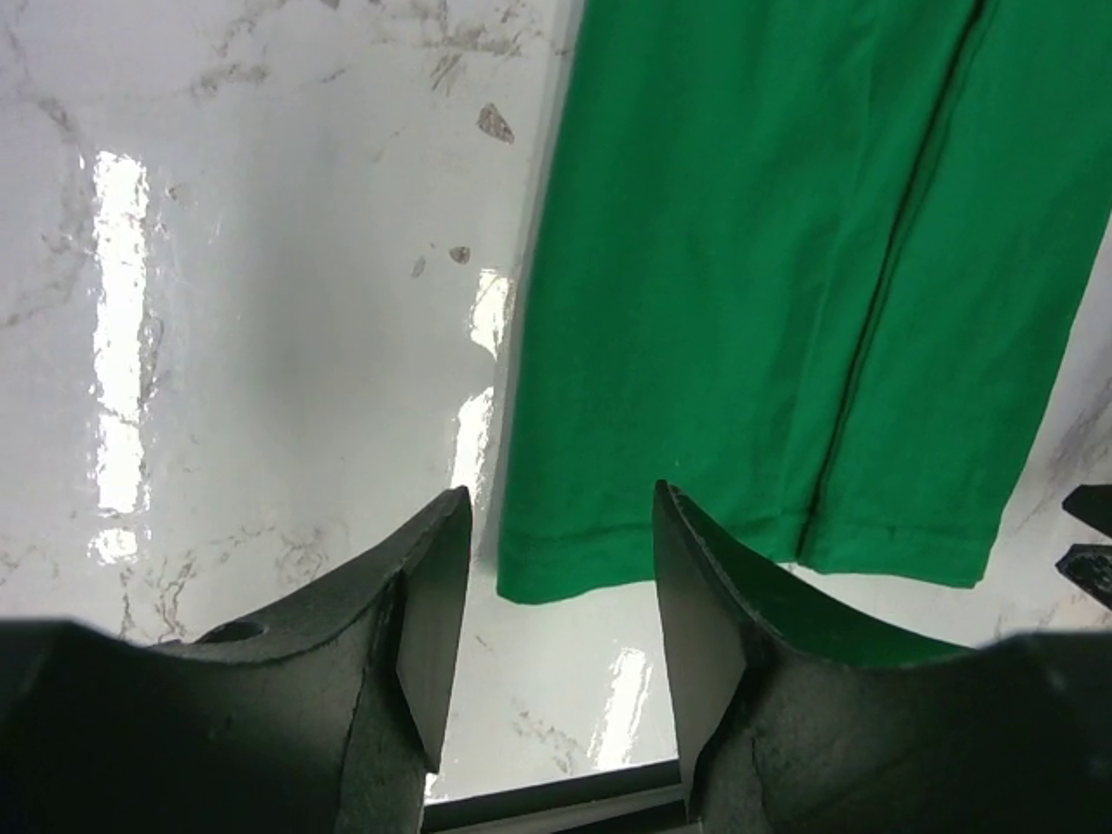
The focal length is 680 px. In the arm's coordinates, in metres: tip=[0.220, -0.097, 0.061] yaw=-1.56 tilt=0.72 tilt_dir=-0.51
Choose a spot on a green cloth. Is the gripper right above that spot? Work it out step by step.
Green cloth: at (827, 212)
Where the gripper would land: (485, 438)
Error right in the picture ≈ 0.110 m
Error up in the picture ≈ 0.064 m
Picture right, in the arm's axes = (cos(yaw), sin(yaw)) = (cos(-1.56), sin(-1.56)) = (0.011, -1.000)
Picture up, in the arm's axes = (-sin(yaw), cos(yaw)) = (1.000, 0.011)
Move = error right * picture right + error up * picture up = 0.110 * (0.011, -1.000) + 0.064 * (1.000, 0.011) = (0.065, -0.109) m
New position = tip + move = (0.220, -0.097) + (0.065, -0.109) = (0.285, -0.206) m
Length of the move = sqrt(0.065^2 + (-0.109)^2) = 0.127 m
Lined up (within 0.02 m)? 0.127 >= 0.02, so no
